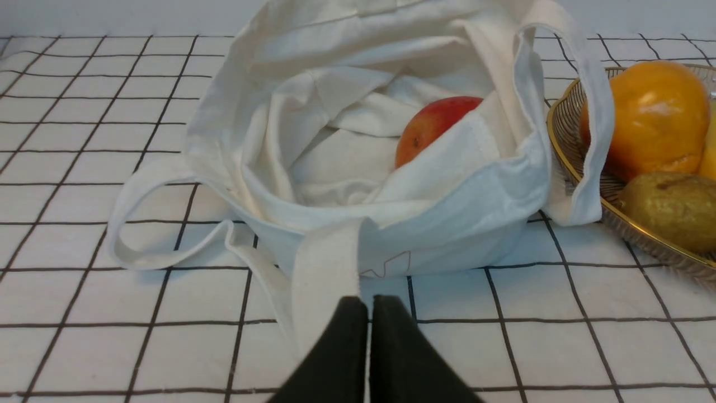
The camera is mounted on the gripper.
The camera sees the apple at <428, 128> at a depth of 0.297 meters.
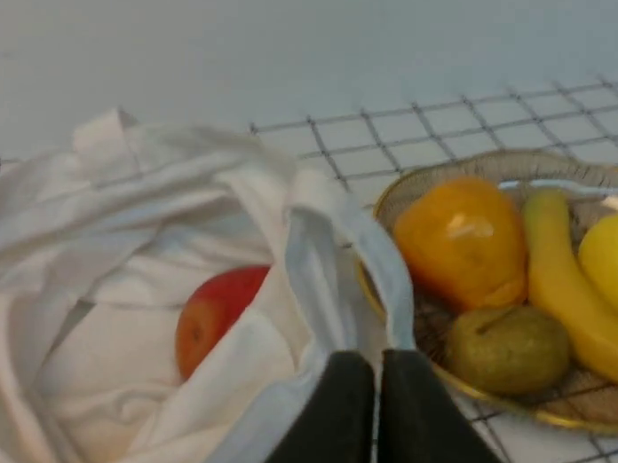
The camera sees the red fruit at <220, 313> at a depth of 0.383 meters.
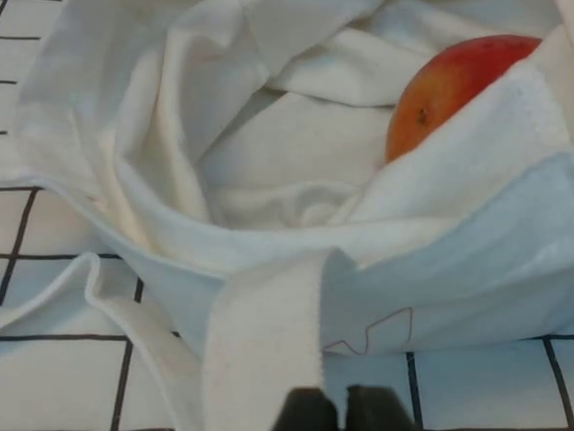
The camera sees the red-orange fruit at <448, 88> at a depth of 0.297 meters.
